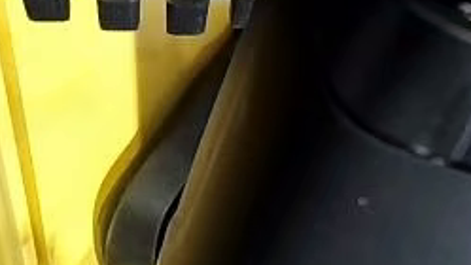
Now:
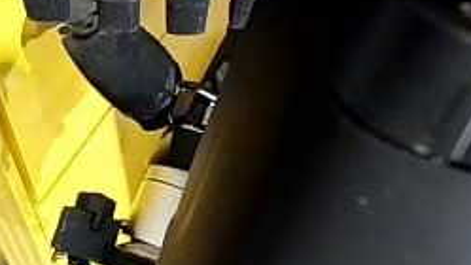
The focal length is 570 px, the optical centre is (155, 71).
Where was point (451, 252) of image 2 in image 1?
on the gripper
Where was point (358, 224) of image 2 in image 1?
on the gripper
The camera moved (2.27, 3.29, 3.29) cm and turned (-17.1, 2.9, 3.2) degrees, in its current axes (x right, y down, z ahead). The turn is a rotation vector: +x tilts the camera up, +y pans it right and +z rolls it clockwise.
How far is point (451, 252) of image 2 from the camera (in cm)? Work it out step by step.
Same point in image 1: it moves with the camera, so can't triangulate
Depth ≈ 6.7 cm
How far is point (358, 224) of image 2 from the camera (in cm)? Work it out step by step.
Same point in image 1: it moves with the camera, so can't triangulate
Depth ≈ 6.8 cm
